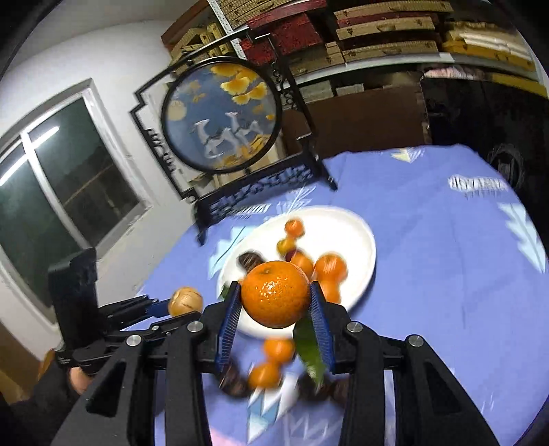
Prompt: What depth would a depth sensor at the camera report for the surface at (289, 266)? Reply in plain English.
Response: In this image, the depth of the surface at (289, 266) is roughly 121 millimetres.

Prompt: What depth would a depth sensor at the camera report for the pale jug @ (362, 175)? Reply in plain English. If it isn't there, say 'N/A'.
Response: N/A

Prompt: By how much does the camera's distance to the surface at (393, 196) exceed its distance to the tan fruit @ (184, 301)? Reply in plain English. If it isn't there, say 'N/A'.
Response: The surface at (393, 196) is more remote from the camera than the tan fruit @ (184, 301) by 198 millimetres.

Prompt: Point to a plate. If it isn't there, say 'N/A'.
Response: (360, 240)

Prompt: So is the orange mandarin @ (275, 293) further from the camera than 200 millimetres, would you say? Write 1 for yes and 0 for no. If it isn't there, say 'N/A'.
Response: 0

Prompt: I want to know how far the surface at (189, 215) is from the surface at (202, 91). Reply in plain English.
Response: Straight-line distance, the surface at (189, 215) to the surface at (202, 91): 1225 millimetres.

